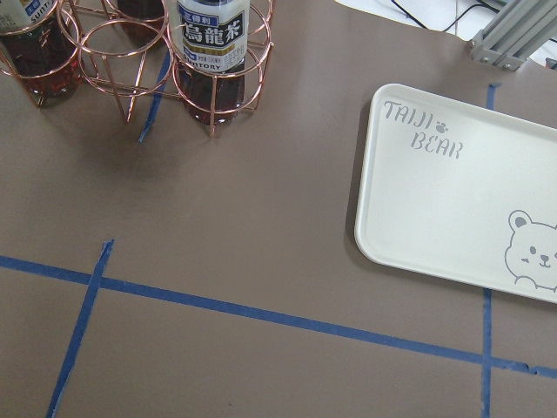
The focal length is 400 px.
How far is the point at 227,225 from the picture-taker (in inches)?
16.23

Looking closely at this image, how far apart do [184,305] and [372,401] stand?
7.93 inches

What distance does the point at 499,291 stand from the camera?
445 millimetres

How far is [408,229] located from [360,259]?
6.7 centimetres

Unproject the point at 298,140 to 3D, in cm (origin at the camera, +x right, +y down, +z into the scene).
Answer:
(2.2, -7.9, 45.4)

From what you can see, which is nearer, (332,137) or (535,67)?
(332,137)

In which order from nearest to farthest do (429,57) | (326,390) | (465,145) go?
1. (326,390)
2. (465,145)
3. (429,57)

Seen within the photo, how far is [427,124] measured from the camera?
0.489 metres

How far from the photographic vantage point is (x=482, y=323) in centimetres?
43.1

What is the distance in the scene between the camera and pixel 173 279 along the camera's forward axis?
388mm

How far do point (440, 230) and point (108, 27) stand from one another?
436 millimetres

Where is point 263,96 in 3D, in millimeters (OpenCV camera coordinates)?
(-18, -132, 463)

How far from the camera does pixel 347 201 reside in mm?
443

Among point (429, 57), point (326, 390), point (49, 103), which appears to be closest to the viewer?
point (326, 390)

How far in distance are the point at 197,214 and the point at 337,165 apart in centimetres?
16.4

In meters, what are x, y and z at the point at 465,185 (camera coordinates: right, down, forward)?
(0.218, -0.030, 0.475)

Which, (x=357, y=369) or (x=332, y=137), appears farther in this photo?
(x=332, y=137)

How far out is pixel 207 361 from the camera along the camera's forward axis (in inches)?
14.65

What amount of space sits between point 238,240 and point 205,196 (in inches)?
2.26

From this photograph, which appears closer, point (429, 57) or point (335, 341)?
point (335, 341)

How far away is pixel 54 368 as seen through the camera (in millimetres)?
349

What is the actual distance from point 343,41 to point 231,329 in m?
0.368

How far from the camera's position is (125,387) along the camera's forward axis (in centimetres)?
35.5
